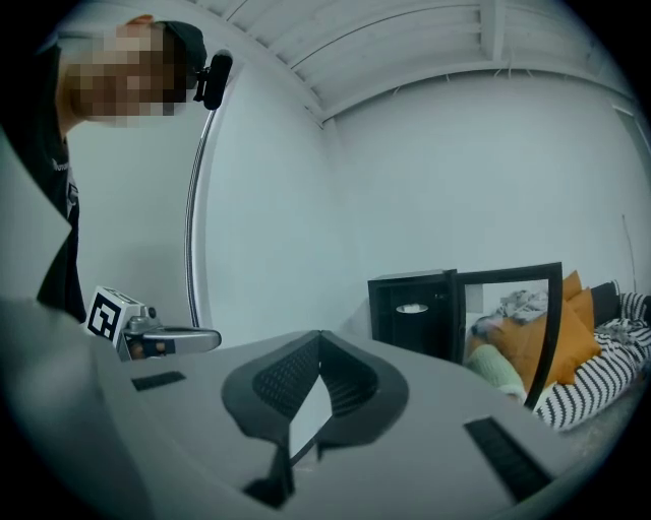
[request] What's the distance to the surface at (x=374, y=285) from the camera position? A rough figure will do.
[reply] The distance between the lens and the surface at (x=374, y=285) is 0.68 m.
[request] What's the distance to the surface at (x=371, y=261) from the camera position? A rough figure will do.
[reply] The distance between the lens and the surface at (x=371, y=261) is 1.18 m.
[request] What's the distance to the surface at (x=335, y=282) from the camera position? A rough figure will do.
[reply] The distance between the lens and the surface at (x=335, y=282) is 1.08 m.
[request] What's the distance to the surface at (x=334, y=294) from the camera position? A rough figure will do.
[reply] The distance between the lens and the surface at (x=334, y=294) is 1.05 m.
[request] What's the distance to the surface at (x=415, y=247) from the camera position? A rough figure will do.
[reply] The distance between the lens and the surface at (x=415, y=247) is 1.01 m.
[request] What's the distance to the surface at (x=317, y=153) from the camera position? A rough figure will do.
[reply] The distance between the lens and the surface at (x=317, y=153) is 1.18 m.
